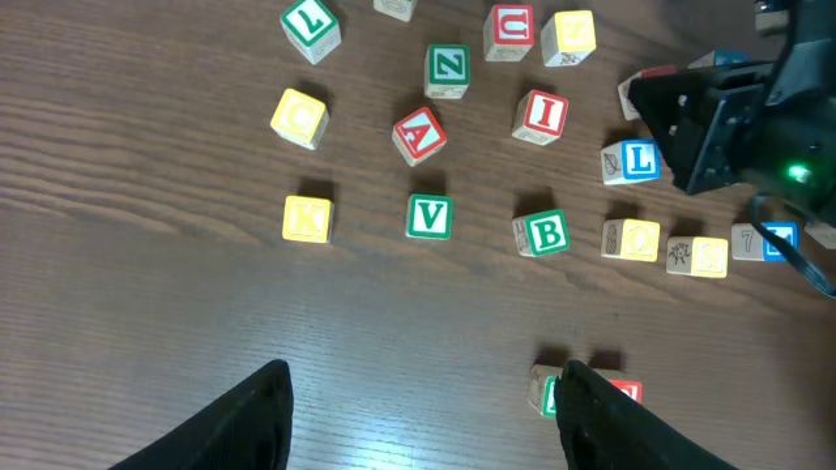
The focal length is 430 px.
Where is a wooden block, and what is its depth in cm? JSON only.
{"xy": [301, 116], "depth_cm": 29.3}
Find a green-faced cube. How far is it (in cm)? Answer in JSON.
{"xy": [446, 64], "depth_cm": 30.6}
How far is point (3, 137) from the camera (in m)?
0.302
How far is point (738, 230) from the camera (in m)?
0.353
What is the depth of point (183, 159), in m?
0.314
